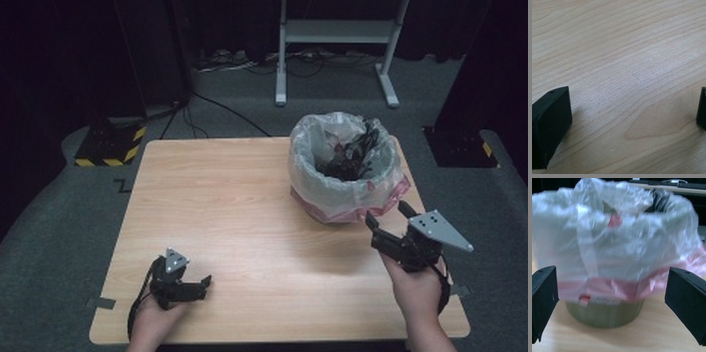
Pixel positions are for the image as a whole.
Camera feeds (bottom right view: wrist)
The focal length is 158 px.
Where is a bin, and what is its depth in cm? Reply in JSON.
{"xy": [606, 313], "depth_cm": 25.2}
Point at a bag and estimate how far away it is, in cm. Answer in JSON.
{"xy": [607, 247], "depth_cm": 15.8}
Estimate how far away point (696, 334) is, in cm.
7.3
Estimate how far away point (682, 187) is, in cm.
126.8
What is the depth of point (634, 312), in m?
0.27
